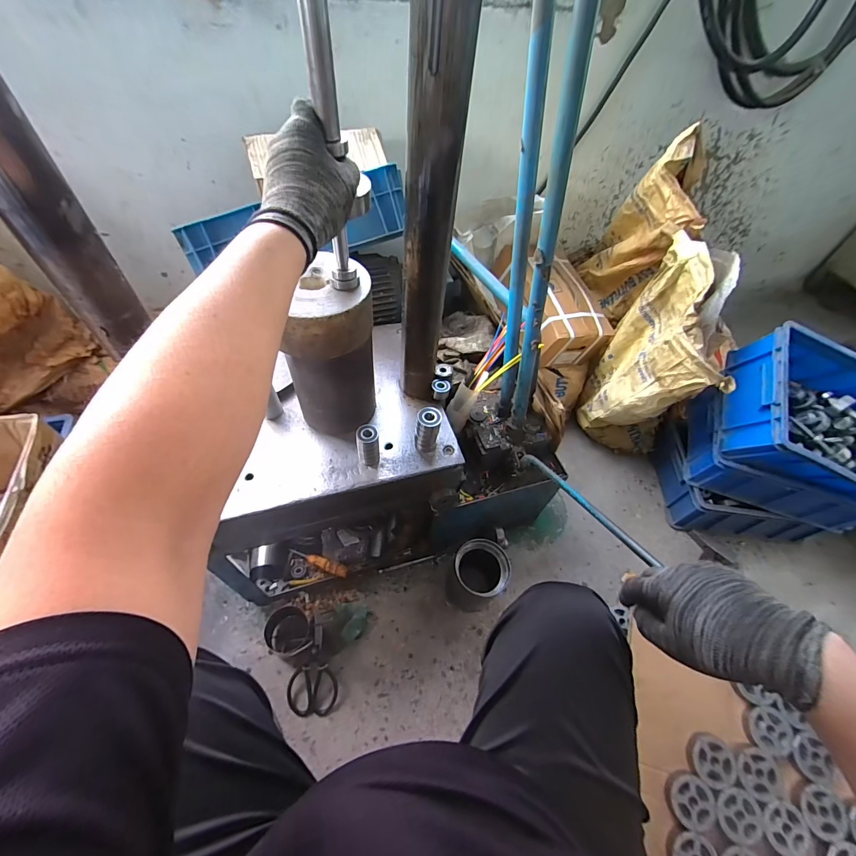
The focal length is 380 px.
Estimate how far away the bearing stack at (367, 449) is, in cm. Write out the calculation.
Opposite edges: (367, 424), (369, 467)
Physical span ≈ 6.9 cm
Span in the image = √((369 - 367)² + (467 - 424)²) = 43 px
Depth = focal length × physical span / span in the image = 380 × 6.9 / 43 = 61.0 cm
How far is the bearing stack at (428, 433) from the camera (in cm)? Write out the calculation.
Opposite edges: (430, 406), (427, 453)
Physical span ≈ 7.9 cm
Span in the image = √((430 - 427)² + (453 - 406)²) = 47 px
Depth = focal length × physical span / span in the image = 380 × 7.9 / 47 = 63.9 cm
